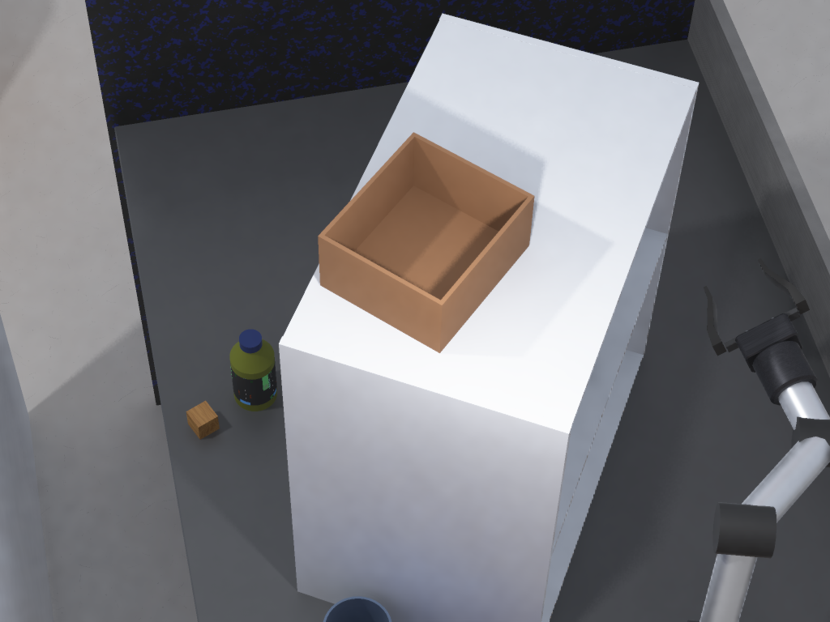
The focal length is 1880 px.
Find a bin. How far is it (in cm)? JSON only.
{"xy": [425, 241], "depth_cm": 203.0}
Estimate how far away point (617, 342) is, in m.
2.29
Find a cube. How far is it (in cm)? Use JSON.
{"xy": [203, 419], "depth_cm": 251.2}
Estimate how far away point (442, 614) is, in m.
2.31
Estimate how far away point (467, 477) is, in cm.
202.9
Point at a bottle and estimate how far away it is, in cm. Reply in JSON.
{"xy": [253, 372], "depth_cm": 248.3}
